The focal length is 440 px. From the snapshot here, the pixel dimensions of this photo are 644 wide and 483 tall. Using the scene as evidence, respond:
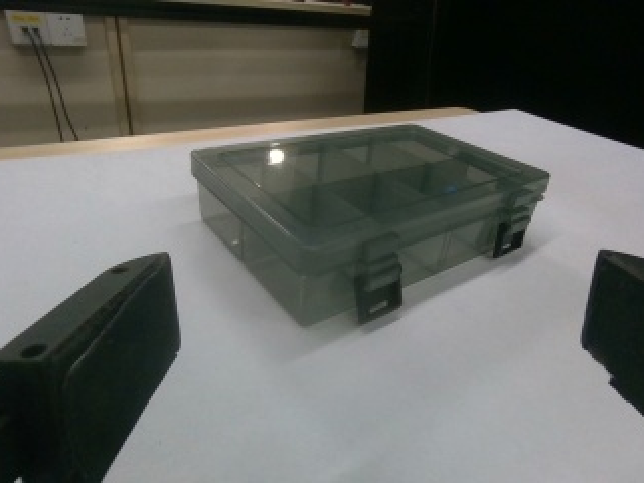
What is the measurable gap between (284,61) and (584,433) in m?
1.67

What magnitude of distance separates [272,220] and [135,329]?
5.08 inches

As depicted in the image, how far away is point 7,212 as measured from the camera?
0.913ft

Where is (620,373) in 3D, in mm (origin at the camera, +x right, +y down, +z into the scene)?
(56, 25, 80)

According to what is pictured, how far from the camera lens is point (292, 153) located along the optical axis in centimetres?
30.5

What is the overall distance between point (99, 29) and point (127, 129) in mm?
305

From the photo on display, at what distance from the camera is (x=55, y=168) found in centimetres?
33.9

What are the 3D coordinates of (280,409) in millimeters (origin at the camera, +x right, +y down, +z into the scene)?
(-16, 65, 170)

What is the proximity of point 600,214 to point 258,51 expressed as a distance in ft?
4.75

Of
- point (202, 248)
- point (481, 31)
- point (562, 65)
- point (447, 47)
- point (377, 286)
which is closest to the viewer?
point (377, 286)

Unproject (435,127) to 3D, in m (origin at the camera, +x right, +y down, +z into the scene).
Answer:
(0.143, -0.142, 0.542)

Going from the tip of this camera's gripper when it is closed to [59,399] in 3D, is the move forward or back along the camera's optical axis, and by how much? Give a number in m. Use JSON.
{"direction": "back", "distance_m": 0.055}

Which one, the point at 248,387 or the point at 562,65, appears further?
the point at 562,65

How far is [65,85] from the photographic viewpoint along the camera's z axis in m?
1.29

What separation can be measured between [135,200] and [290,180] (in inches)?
4.57

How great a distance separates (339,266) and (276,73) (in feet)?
5.25

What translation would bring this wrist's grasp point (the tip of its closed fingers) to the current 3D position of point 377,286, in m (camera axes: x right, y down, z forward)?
(0.013, 0.014, 0.095)

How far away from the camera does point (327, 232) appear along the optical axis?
0.649ft

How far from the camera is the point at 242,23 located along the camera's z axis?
1.48m

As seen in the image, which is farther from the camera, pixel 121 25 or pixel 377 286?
pixel 121 25

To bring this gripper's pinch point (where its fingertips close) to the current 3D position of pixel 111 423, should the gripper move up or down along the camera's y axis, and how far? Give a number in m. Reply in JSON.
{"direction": "down", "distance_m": 0.021}

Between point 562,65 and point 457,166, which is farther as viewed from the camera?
point 562,65

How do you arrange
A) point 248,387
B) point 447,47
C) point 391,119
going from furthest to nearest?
point 447,47 > point 391,119 > point 248,387

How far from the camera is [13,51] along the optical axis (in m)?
1.19

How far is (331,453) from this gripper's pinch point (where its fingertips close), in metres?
0.08

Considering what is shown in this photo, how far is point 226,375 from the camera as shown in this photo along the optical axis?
182 millimetres

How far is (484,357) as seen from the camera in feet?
0.67
